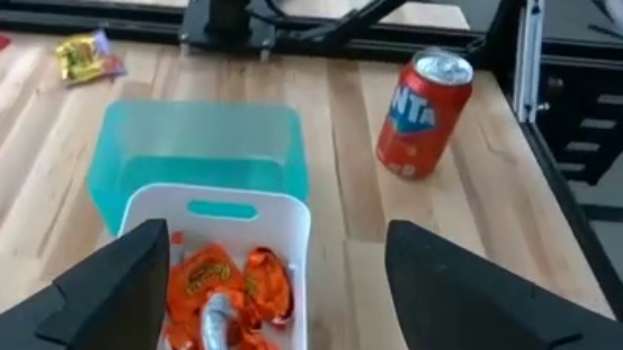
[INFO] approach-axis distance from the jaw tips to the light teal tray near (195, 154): 412 mm
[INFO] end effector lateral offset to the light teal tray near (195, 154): 56 mm to the left
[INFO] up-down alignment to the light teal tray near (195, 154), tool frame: 125 mm down
